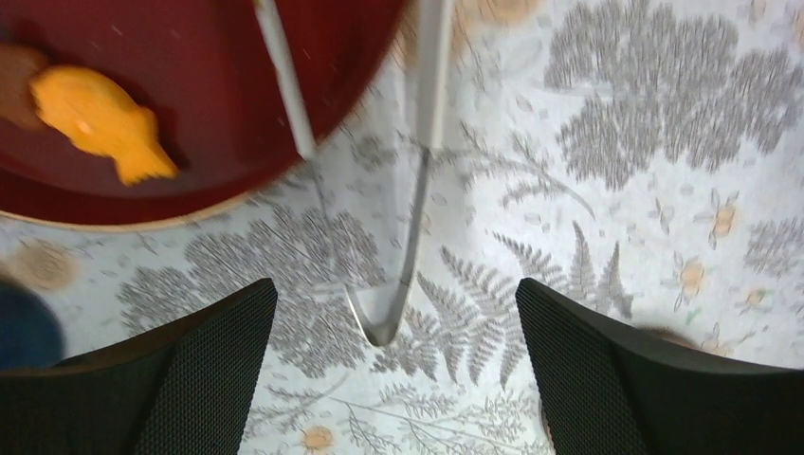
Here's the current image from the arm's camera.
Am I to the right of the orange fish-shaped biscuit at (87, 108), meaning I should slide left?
yes

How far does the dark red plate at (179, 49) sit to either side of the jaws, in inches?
About 4.0 in left.

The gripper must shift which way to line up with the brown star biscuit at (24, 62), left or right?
I'd say left.

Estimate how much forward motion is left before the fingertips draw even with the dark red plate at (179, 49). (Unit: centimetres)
Roughly 10.2 cm ahead of the tips.

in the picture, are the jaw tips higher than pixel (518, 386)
Yes.

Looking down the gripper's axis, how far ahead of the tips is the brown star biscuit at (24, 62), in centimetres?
Approximately 8.5 cm.

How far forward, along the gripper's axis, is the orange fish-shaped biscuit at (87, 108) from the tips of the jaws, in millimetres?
73 mm more.

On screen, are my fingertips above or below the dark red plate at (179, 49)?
The fingertips appear below the dark red plate at (179, 49) in the image.

